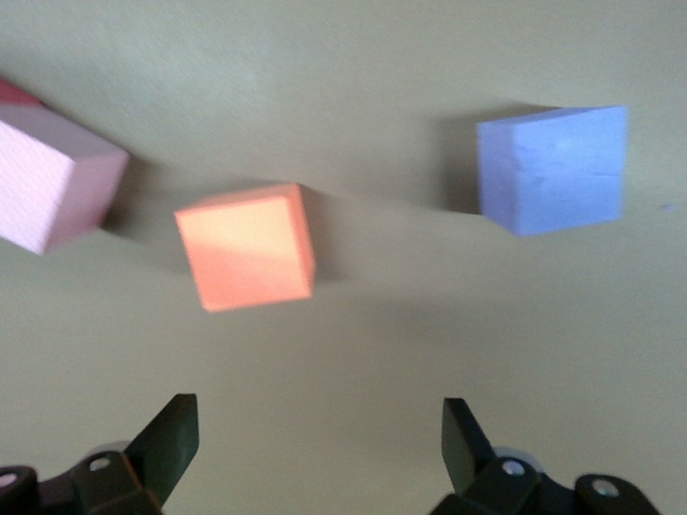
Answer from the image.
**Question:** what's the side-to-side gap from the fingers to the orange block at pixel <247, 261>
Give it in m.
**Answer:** left 0.046 m

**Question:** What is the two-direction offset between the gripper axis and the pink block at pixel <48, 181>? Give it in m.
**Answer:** left 0.147 m, then up 0.100 m

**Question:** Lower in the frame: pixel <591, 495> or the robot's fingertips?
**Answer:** pixel <591, 495>

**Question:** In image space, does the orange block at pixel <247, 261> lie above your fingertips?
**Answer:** yes

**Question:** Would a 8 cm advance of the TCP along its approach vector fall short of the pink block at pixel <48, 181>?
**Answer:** no

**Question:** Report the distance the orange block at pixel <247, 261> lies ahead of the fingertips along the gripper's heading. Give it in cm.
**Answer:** 7.7 cm

